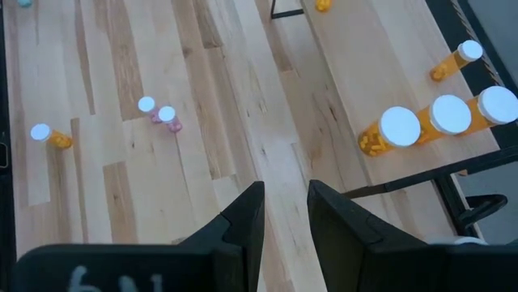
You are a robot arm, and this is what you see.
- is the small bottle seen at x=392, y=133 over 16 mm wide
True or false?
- true
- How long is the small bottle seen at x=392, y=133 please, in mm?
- around 73 mm
